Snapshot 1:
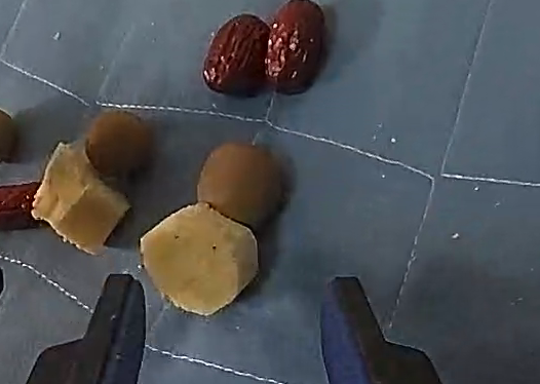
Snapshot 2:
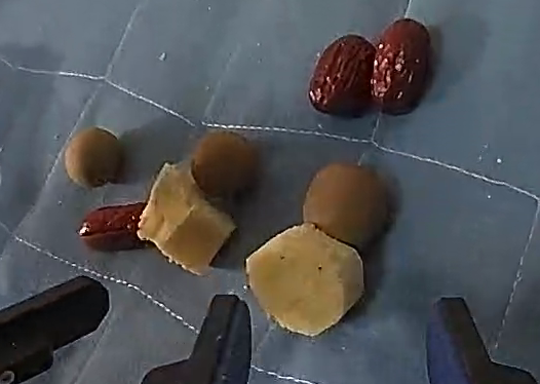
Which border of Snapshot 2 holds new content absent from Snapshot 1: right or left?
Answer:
left
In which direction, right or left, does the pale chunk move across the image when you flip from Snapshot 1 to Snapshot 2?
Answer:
right
